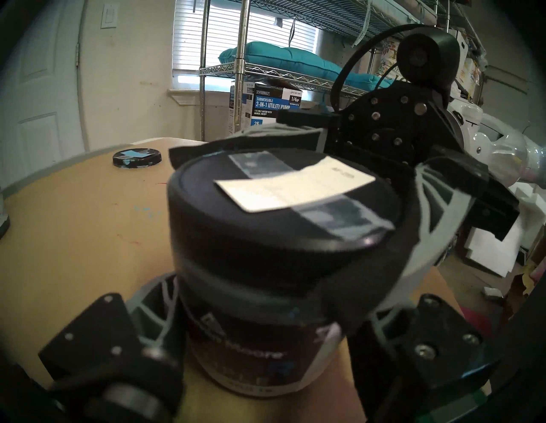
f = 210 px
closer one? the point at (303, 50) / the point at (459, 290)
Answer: The point at (303, 50)
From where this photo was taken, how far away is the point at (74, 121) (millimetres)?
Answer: Approximately 740 mm
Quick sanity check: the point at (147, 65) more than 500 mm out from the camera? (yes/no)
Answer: Yes
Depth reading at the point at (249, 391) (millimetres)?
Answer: Approximately 71 mm
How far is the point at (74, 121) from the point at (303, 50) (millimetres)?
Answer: Approximately 1022 mm
